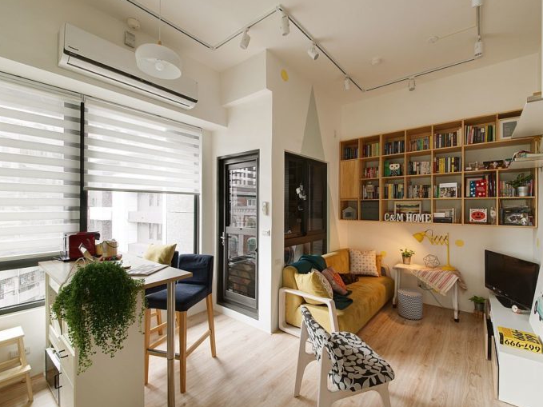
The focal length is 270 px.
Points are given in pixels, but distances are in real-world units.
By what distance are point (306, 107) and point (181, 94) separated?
1627 mm

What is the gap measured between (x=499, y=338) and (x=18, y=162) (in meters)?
4.22

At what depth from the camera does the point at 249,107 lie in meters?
3.41

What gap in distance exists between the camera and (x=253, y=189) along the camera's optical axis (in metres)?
3.40

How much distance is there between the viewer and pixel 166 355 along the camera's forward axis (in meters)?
2.01

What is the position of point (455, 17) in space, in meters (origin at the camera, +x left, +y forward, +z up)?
(-1.73, 2.40, 1.74)

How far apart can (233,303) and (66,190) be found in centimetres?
226

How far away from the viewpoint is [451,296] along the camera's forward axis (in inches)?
139

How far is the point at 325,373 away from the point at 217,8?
10.0ft

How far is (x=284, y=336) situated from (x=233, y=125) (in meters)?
2.69

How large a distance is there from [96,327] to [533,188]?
13.7ft

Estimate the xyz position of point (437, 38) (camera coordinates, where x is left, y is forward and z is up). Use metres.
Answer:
(-1.75, 2.69, 1.73)

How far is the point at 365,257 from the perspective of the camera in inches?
157

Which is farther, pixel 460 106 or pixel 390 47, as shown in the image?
pixel 460 106

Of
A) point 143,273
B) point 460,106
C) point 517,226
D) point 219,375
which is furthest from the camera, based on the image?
point 460,106

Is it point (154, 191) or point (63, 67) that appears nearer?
point (63, 67)

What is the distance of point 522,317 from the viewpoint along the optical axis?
235 centimetres

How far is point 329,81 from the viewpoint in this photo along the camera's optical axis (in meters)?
3.72

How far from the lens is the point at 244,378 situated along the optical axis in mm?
2345

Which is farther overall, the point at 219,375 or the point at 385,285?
the point at 385,285

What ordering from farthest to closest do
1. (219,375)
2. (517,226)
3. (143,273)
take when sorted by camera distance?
(517,226), (219,375), (143,273)

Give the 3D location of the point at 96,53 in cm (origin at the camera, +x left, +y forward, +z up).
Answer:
(147, 240, 127)

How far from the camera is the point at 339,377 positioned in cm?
161
